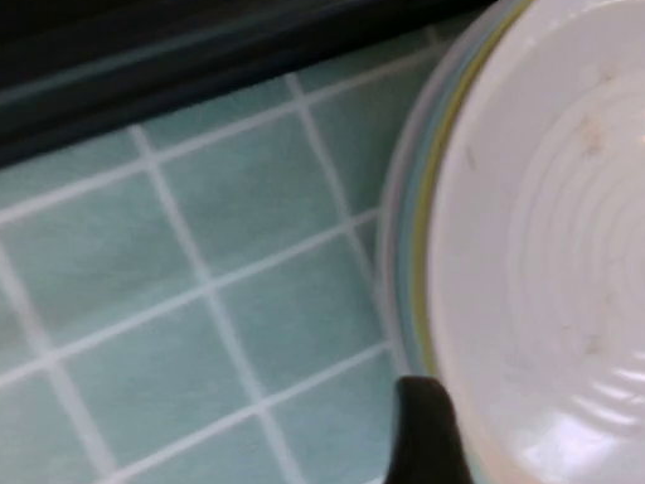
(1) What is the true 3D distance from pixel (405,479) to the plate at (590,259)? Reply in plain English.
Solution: Close to 200 millimetres.
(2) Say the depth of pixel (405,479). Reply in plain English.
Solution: Looks like 84 millimetres.
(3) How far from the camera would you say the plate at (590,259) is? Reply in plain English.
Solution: 265 millimetres from the camera.
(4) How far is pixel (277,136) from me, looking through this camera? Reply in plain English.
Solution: 255 millimetres, roughly.
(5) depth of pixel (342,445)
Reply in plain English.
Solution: The depth is 264 millimetres.
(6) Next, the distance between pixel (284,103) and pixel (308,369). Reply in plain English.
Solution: It comes to 90 millimetres.
